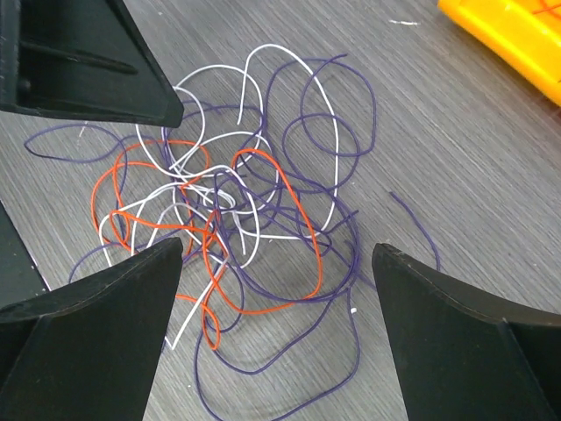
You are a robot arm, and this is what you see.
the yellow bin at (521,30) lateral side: Right
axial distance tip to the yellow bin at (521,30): 161 millimeters
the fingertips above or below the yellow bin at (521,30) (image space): Below
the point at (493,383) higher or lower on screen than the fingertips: Lower
